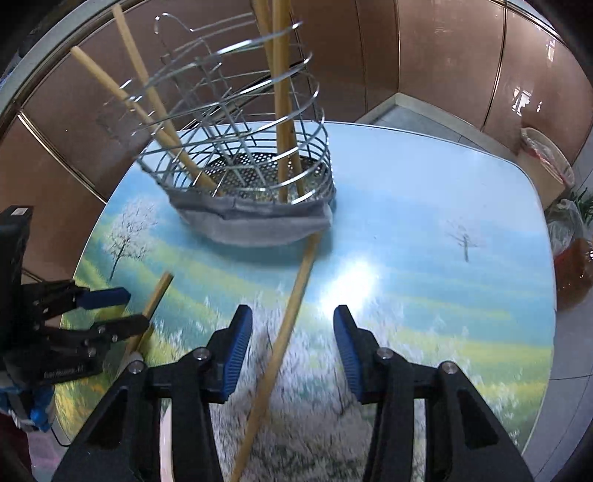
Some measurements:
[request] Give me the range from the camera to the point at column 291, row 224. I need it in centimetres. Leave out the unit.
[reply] 13.9
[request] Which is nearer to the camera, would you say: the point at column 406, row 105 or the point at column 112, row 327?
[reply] point at column 112, row 327
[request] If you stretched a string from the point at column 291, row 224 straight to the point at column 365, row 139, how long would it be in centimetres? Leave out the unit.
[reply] 14.0
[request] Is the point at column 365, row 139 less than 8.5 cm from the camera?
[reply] no
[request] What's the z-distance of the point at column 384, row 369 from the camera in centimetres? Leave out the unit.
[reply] 7.0
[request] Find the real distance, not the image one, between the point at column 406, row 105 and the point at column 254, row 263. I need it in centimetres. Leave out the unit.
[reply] 115.6
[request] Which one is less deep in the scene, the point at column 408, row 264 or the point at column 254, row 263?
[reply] point at column 408, row 264
